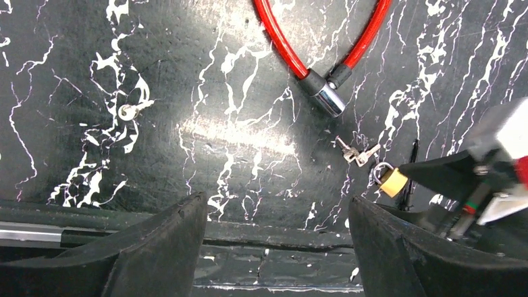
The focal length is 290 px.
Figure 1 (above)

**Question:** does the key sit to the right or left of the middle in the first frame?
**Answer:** right

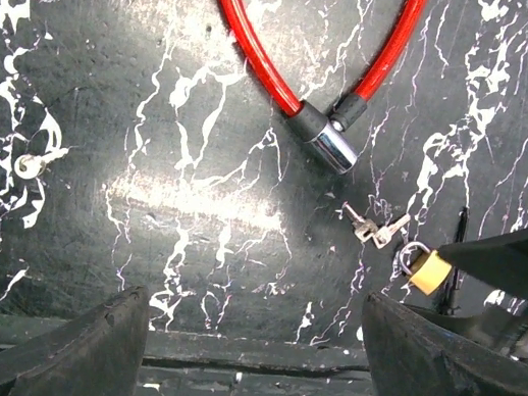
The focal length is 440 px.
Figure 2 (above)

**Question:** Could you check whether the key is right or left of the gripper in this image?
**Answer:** right

